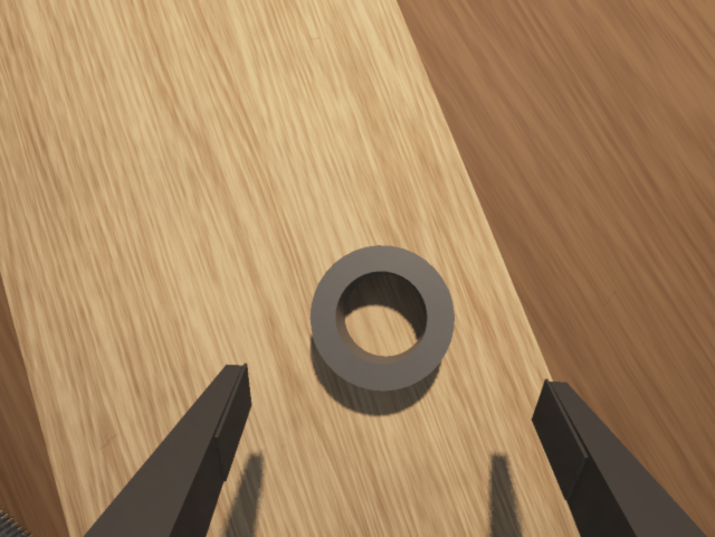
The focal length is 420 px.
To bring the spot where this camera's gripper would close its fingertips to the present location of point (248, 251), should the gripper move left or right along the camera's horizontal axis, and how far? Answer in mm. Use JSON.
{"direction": "left", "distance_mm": 55}

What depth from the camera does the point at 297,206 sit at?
17.2cm

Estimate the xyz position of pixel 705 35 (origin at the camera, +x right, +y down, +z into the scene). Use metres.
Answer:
(0.130, -0.087, 0.156)

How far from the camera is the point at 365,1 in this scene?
0.570 ft

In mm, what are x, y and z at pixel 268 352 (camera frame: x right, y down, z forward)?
(-36, 34, 169)

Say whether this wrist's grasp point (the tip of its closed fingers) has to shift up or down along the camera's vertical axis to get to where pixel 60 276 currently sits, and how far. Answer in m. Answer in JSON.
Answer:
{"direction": "up", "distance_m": 0.030}

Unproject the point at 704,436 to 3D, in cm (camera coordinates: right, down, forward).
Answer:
(12.2, 5.9, 14.7)

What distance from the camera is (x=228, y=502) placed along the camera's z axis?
0.17 m

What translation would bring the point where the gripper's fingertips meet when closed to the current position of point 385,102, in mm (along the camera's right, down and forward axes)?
(2, -101, 56)

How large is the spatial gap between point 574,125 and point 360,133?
8.3 centimetres

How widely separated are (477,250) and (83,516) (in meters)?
0.20

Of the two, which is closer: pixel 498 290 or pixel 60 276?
pixel 498 290

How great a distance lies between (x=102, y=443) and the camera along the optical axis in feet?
0.58

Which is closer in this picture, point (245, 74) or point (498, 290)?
point (498, 290)

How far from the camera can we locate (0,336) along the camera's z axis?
0.19 m

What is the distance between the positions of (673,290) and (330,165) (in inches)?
5.39

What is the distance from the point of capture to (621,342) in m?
0.15

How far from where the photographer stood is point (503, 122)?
164 mm

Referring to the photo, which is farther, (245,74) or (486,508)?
(245,74)

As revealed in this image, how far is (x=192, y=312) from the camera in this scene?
17.5 cm

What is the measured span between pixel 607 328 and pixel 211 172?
0.17m

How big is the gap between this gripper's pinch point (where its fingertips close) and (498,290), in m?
0.07

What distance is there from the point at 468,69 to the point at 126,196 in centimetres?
15.4

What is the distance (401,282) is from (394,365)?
0.04 m

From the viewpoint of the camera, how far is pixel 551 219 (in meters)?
0.16
